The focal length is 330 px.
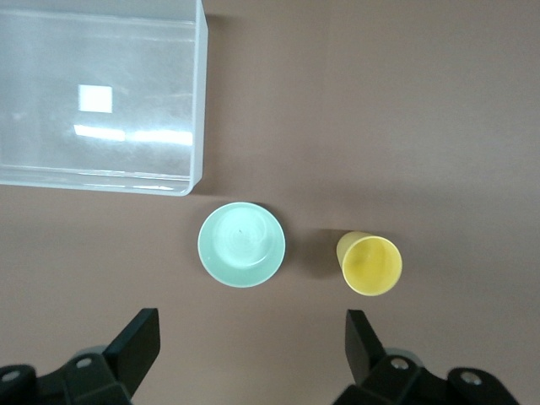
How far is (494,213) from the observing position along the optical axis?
490mm

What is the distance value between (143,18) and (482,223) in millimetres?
569

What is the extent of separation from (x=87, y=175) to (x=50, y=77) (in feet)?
0.469

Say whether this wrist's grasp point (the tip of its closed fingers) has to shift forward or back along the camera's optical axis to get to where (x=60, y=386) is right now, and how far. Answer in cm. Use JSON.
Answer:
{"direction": "back", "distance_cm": 6.5}

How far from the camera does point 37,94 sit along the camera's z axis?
0.456 meters

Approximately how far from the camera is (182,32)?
0.448m

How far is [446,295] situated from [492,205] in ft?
0.505

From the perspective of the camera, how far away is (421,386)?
99 millimetres

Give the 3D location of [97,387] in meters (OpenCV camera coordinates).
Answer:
(-0.049, 0.050, 0.090)

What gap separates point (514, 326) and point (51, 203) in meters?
0.735

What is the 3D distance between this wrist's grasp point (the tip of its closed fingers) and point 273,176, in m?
0.331

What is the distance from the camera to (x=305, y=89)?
46.2 cm

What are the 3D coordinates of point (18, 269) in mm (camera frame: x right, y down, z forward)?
(-384, 96, 489)

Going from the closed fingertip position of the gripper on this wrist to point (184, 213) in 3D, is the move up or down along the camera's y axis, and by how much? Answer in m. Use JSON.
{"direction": "up", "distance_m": 0.051}

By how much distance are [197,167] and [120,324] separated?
0.285 metres

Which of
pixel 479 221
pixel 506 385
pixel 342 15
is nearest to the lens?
pixel 342 15

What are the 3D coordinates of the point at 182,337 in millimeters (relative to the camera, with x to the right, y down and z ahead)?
(-140, 204, 508)

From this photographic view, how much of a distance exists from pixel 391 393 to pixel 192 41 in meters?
0.479

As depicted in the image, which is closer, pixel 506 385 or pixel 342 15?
pixel 342 15

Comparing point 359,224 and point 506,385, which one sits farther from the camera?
point 506,385

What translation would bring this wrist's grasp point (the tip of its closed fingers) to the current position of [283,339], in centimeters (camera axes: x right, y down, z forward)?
(2.7, 14.7, 34.7)

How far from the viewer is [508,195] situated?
1.596 feet

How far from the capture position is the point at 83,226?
1.582ft

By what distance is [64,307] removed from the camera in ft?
1.633

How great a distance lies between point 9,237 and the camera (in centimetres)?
48.2

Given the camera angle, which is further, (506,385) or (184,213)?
(506,385)

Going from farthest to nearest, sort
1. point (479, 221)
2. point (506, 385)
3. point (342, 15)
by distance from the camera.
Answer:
point (506, 385) > point (479, 221) > point (342, 15)
